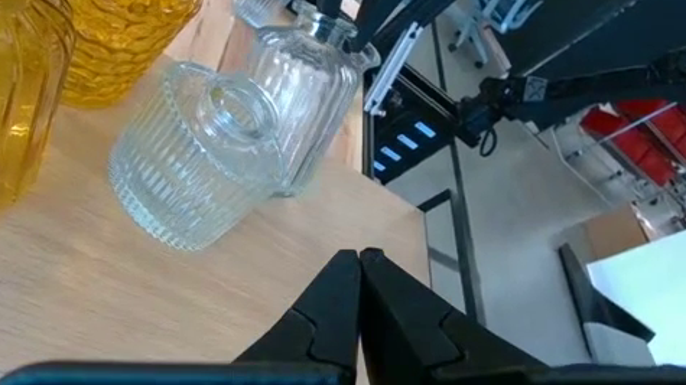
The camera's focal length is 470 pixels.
Is distance camera to point (585, 227) smaller than 20 feet? Write 1 for yes and 0 for no. 1
Does the camera see point (260, 165) from a shorter distance than point (439, 229)? Write 1 for yes and 0 for no. 1
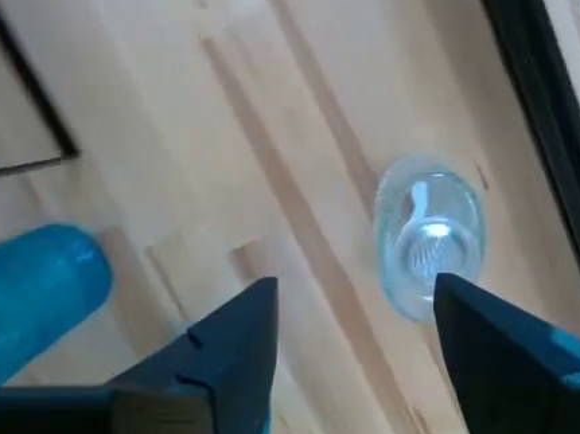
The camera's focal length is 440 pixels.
Is distance camera to point (41, 320) smaller than 0.9 feet? Write 1 for yes and 0 for no. 1
Does the camera see point (573, 200) from a shorter distance than point (401, 249)? Write 1 for yes and 0 for no. 0
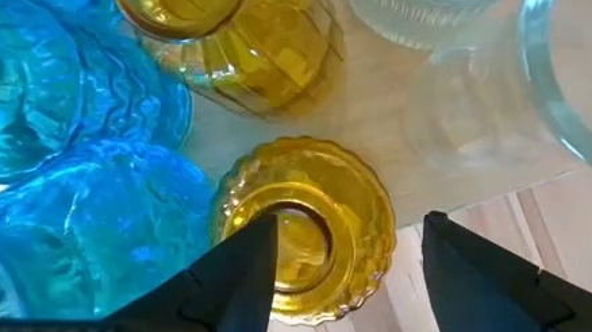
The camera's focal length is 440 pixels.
Is distance camera to point (568, 232) smaller than 2 feet? Write 1 for yes and 0 for no. 1
Does the camera see point (454, 259) from a shorter distance than point (56, 192)? Write 1 for yes and 0 for no. 1
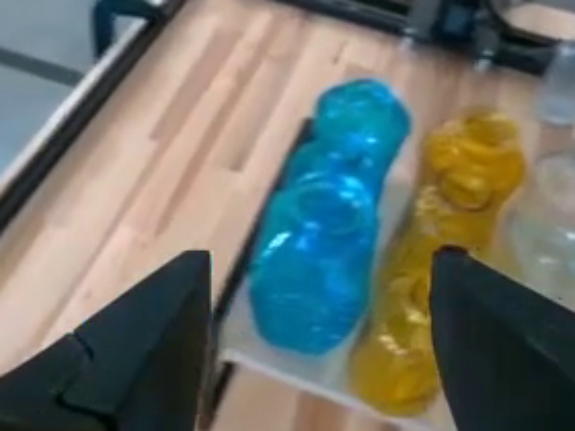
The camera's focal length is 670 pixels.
Is distance camera to the shelf at (313, 376) smaller than 1.1 feet? Write 1 for yes and 0 for no. 0
Does the camera see point (5, 40) from a shorter distance than point (432, 175)? Write 1 for yes and 0 for no. 0
